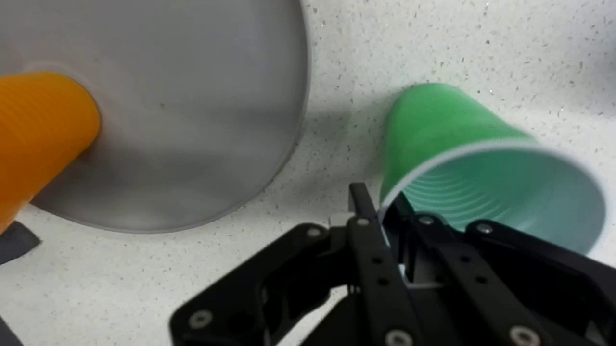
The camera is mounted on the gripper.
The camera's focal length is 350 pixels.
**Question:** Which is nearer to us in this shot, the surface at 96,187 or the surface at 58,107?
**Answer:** The nearer one is the surface at 58,107.

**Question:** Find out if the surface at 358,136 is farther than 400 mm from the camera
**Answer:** no

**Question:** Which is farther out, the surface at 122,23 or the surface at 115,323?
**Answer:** The surface at 115,323 is further.

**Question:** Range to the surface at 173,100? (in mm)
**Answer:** Maybe 242 mm.

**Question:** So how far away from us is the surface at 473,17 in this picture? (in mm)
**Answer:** It's about 219 mm away.

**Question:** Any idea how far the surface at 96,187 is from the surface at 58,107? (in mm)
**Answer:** The distance is about 81 mm.

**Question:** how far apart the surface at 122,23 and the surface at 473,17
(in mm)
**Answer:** Estimated: 220 mm.

